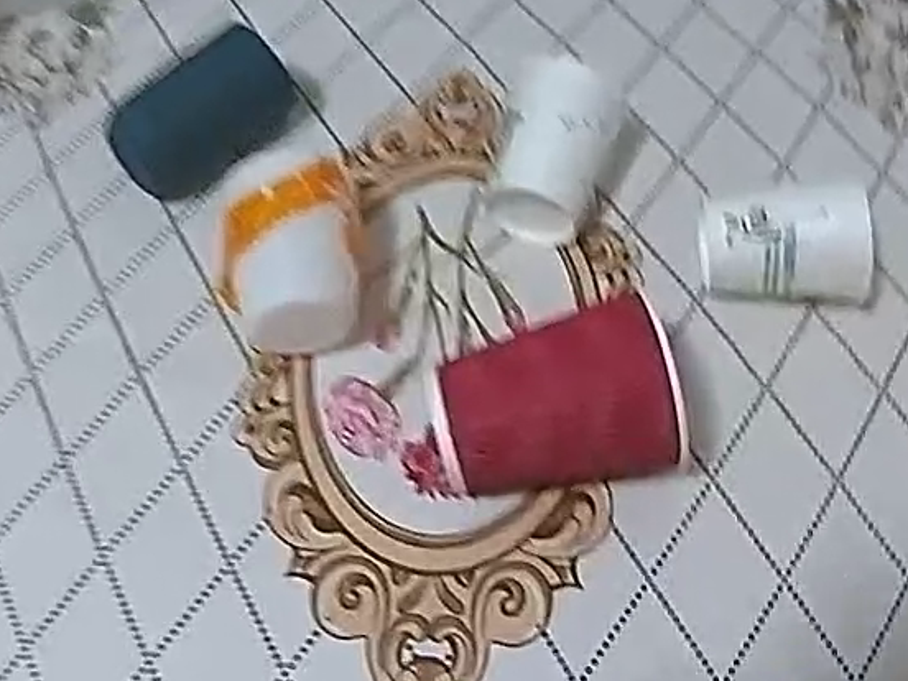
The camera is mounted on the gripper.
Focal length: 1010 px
Operator: If I stand where the camera is, which way do I move my hand to go from the plain white cup at (x=563, y=134) to the orange-and-white cup at (x=288, y=208), right or left?
Robot: left
Operator: If the plain white cup at (x=563, y=134) were stacked directly on top of the orange-and-white cup at (x=288, y=208), which way would the plain white cup at (x=563, y=134) have to shift sideways in the image: right or left?
Robot: left
